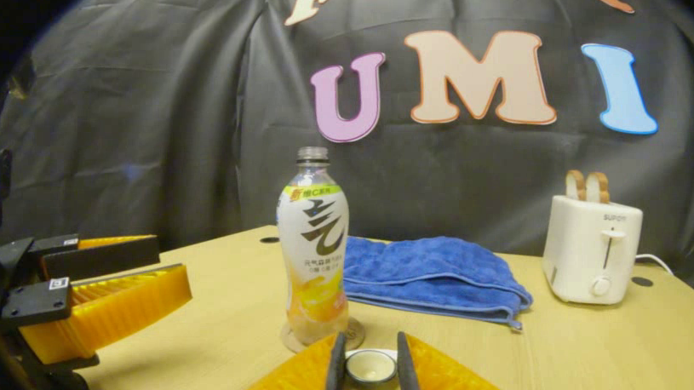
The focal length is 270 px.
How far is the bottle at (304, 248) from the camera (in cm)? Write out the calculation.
Real span ≈ 5.3 cm
Edges: (281, 248), (345, 248)
Span in pixels = 345 - 281 = 64 px
Distance = focal length * real span / span in pixels = 270 * 5.3 / 64 = 22.4 cm
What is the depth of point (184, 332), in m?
0.238
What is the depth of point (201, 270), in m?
0.447
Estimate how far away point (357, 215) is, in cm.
82.1
